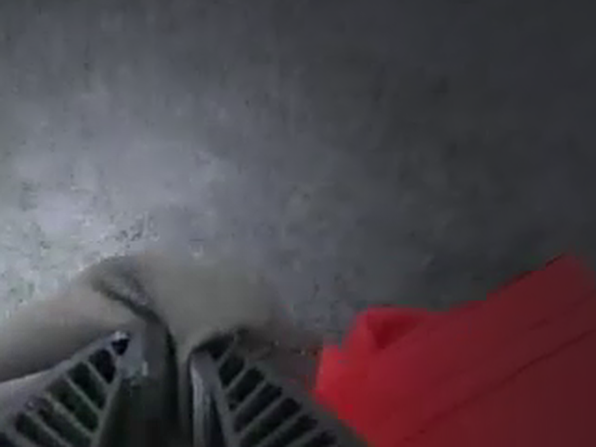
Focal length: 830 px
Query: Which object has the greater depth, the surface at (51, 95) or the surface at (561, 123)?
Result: the surface at (561, 123)
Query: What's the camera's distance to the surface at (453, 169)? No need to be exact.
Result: about 260 mm
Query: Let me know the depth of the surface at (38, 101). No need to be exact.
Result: about 230 mm
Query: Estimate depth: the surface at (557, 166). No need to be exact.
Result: about 271 mm
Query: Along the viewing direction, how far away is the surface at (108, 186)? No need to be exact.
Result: about 225 mm
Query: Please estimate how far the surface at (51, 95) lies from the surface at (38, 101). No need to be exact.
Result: about 4 mm
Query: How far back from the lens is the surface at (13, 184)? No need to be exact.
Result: about 218 mm
